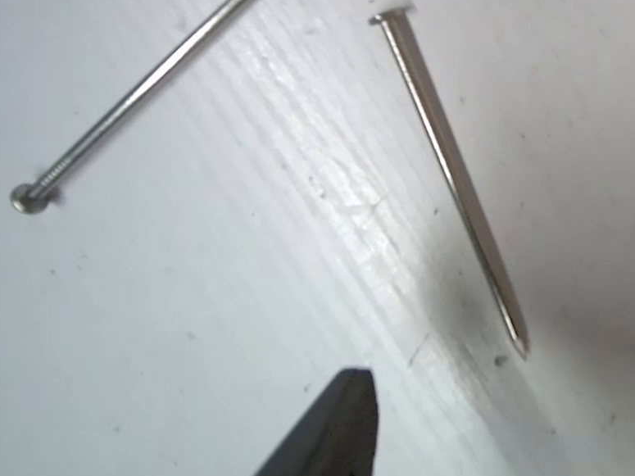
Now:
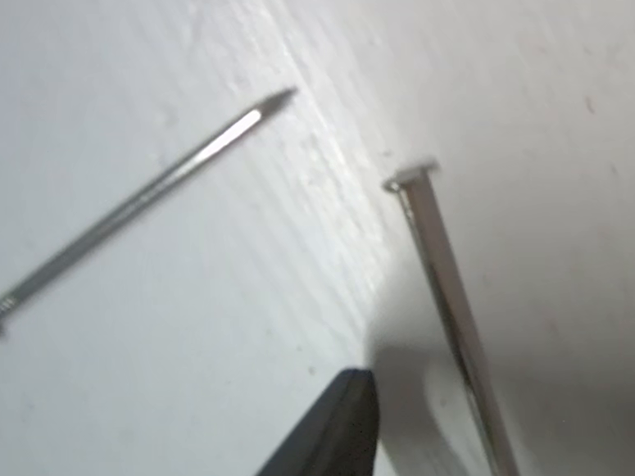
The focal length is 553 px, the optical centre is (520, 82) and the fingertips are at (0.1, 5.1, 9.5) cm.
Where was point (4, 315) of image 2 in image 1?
[60, 177]
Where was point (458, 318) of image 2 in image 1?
[437, 125]
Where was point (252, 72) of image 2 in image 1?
out of view
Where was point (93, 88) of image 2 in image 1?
out of view
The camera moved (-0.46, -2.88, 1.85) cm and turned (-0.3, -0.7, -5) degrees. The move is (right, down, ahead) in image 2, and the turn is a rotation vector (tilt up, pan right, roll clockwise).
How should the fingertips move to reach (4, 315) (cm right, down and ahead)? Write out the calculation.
Match in image 1: (60, 177)
Lens distortion: small
With the camera's turn undone = (60, 177) rotated by (0.3, 0.7, 5) degrees = (65, 133)
Parallax in y = 133 - 315 = -182 px
Pixels from centre = 133 - 82 = 51 px
Depth = (focal length * move down - pixels from centre * move ahead) / parallax = (553 * (-2.88) - 51 * 1.85) / (-182) = (-1592.64 - 94.35) / (-182) = -1686.99 / (-182) = 9.3 cm
Right of the camera ~ -8.8 cm
Down from the camera ~ 3.6 cm
From the fingertips = (right, down, depth) - fingertips = (-8.8, 3.6, 9.3) - (0.1, 5.1, 9.5) = (-8.9, -1.5, -0.2) cm
Would the fingertips close on that exact spot? no
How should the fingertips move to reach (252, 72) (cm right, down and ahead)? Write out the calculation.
Match in image 1: out of view, so can't triangulate
Estimated depth ~ 8.9 cm
Right of the camera = (x - centre x) * depth / focal length = (252 - 520) * 8.9 / 553 = -4.3 cm
Down from the camera = (y - centre y) * depth / focal length = (72 - 82) * 8.9 / 553 = -0.2 cm
From the fingertips = (right, down, depth) - fingertips = (-4.3, -0.2, 8.9) - (0.1, 5.1, 9.5) = (-4.4, -5.3, -0.6) cm
Would the fingertips close on that exact spot? no
